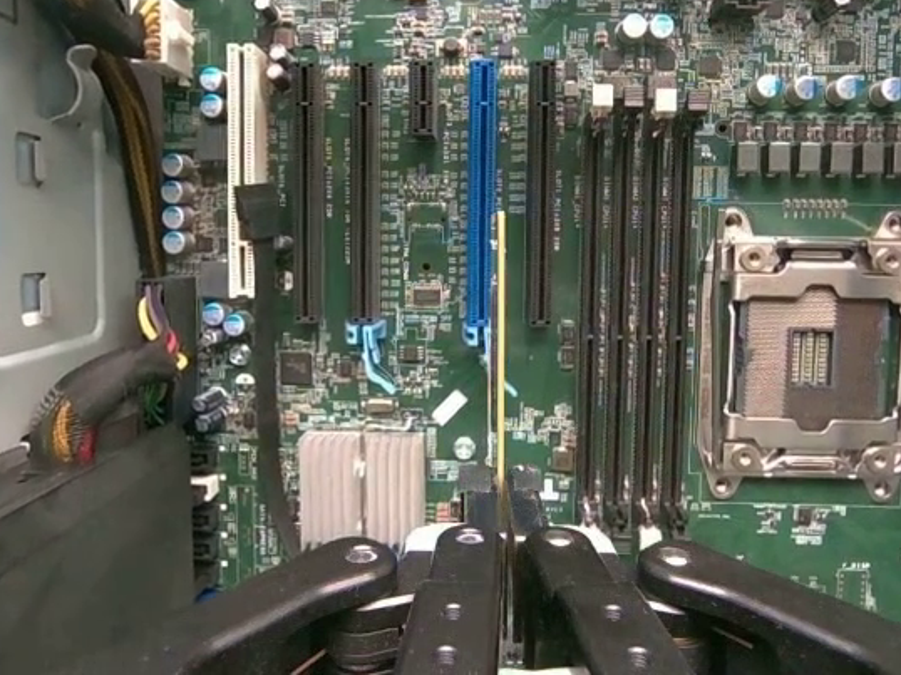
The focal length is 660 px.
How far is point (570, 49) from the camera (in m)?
0.231
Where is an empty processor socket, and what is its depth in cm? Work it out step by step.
Position in the image: (804, 357)
Edge pixels: (807, 476), (812, 238)
Span in the image = √((812 − 807)² + (476 − 238)²) = 238 px
Physical span ≈ 8.4 cm
Distance = focal length × physical span / span in the image = 660 × 8.4 / 238 = 23.3 cm
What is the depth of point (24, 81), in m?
0.179
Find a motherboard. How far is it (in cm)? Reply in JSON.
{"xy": [426, 230], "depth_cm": 23.7}
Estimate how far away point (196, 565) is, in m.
0.244
